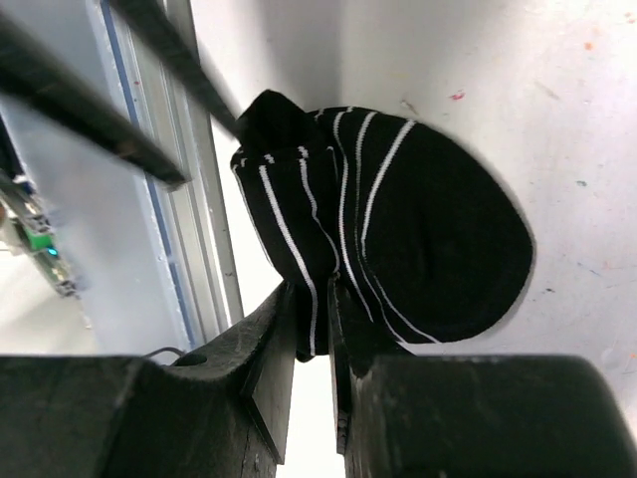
**Which of pixel [464, 40] and pixel [2, 299] is at the front, depth-wise?**
pixel [464, 40]

**How far away does pixel [502, 134] sit from the point where this was shot? Use millimetres.**
96 mm

**Of pixel [476, 200] and pixel [335, 237], which is a longer way from the camera?**
pixel [335, 237]

**Between pixel [522, 23] and pixel [255, 189], what's closest to the camera?**
pixel [522, 23]

**What is the distance between pixel [522, 23] and pixel [2, 299], measured point to point? Use millimetres.**
1341 mm

**Taking depth into account, what's the distance between pixel [255, 189] and pixel [476, 200]? Use millimetres.**
67 mm

